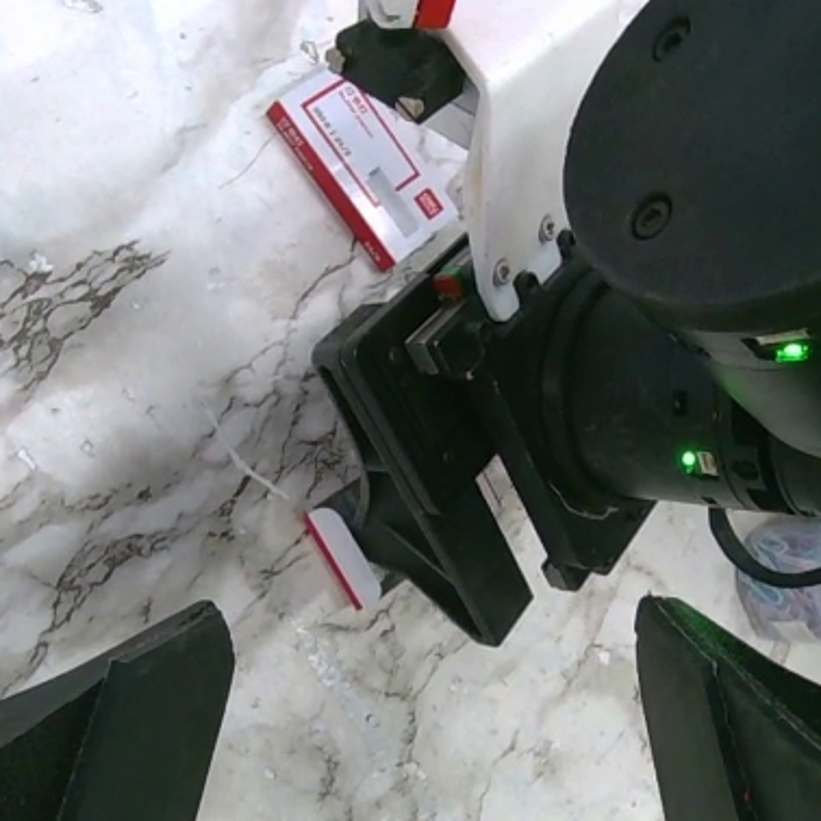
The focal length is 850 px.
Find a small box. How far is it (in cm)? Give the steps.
Pixel: (381, 185)
Opposite edges: (307, 81), (425, 242)
Size in the image = √((425 - 307)² + (242 - 81)²) = 200 px
Physical size ≈ 6.8 cm
Distance = focal length × physical size / size in the image = 850 × 6.8 / 200 = 28.9 cm
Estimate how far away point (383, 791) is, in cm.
30.2
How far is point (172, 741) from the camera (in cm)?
11.9
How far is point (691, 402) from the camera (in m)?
0.181
